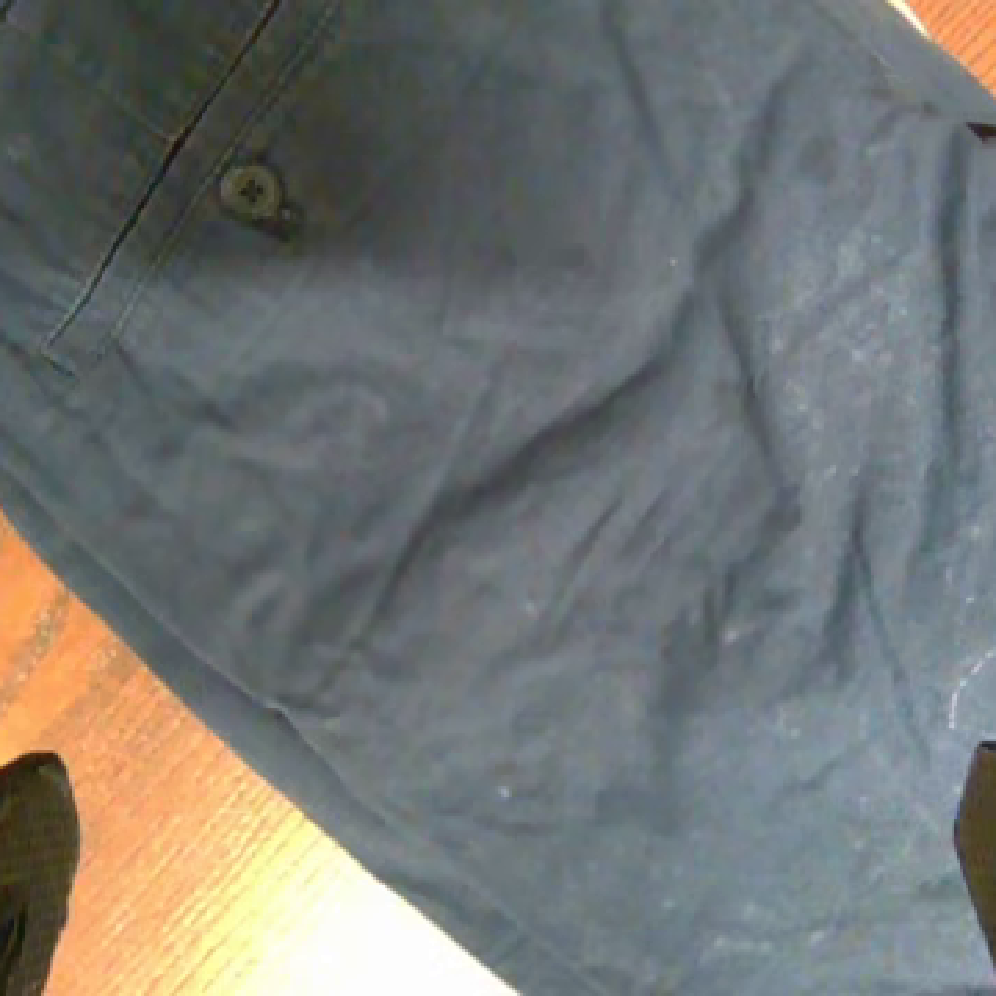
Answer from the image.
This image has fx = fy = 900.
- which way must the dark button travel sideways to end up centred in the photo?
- Right
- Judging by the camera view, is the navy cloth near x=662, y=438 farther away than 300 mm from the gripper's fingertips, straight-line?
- No
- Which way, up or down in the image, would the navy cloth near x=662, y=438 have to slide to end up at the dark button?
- Up
